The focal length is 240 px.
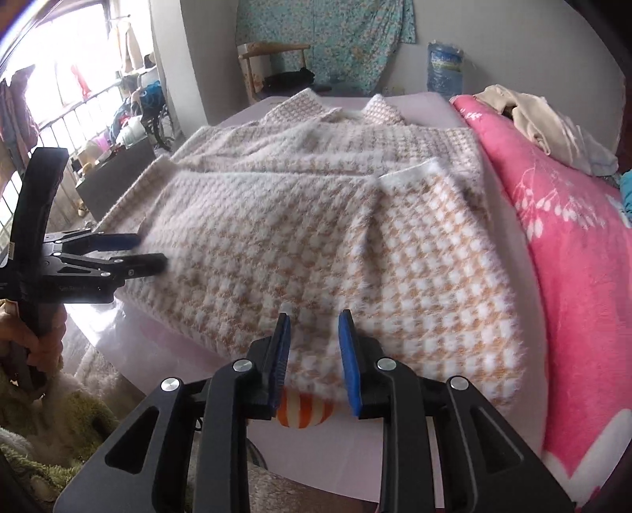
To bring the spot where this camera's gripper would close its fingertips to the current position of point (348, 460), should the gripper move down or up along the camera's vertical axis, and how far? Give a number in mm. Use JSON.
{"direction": "down", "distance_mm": 76}

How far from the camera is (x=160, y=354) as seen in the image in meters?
0.156

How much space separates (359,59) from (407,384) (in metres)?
1.973

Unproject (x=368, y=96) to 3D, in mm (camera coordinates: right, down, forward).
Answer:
(411, -1233, 1482)

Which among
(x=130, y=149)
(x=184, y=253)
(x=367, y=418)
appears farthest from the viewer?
(x=130, y=149)

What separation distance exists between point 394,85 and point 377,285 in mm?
1905

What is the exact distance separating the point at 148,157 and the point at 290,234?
58.20 inches

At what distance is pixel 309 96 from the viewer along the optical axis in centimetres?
39.6

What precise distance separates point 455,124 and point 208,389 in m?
0.501

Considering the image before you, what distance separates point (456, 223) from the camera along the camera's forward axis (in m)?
0.149

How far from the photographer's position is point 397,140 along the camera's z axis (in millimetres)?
262

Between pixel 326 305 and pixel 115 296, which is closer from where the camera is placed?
pixel 326 305

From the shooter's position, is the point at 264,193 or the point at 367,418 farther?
the point at 264,193

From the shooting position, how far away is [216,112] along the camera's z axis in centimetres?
139.2

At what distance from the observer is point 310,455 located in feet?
0.352

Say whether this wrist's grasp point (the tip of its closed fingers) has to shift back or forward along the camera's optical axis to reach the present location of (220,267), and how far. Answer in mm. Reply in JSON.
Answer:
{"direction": "forward", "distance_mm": 30}

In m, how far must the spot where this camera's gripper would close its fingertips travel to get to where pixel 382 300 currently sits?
0.044

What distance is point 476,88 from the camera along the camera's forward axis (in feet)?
3.751

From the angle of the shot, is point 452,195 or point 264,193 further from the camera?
point 264,193

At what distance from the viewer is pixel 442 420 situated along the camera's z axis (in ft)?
0.187

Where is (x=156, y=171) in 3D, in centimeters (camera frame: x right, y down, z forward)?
(-22.3, -12.7, 27.4)

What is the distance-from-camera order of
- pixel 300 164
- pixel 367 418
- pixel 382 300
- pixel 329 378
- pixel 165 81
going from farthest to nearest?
pixel 165 81
pixel 300 164
pixel 382 300
pixel 329 378
pixel 367 418

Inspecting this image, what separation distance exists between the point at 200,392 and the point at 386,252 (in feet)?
0.469

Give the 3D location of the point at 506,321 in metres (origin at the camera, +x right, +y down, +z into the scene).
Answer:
(0.103, 0.032, 0.097)

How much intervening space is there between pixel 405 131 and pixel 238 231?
257 mm

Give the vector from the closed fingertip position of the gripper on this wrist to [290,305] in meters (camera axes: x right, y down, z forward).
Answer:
(-0.015, -0.010, 0.013)

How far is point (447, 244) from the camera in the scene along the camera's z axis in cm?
14.7
